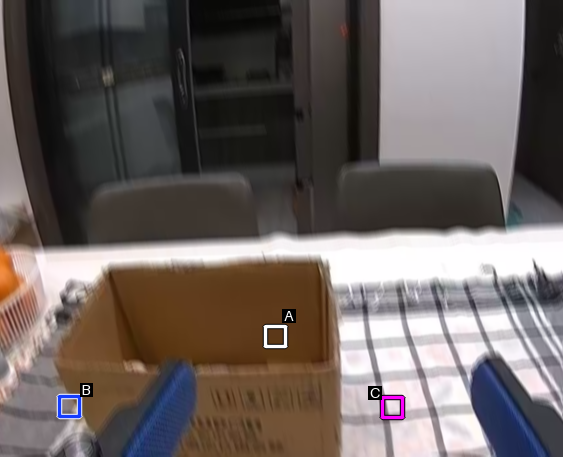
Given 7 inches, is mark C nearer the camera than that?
No
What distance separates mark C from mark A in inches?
6 inches
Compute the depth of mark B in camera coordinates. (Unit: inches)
17 inches
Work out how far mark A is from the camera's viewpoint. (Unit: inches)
17 inches
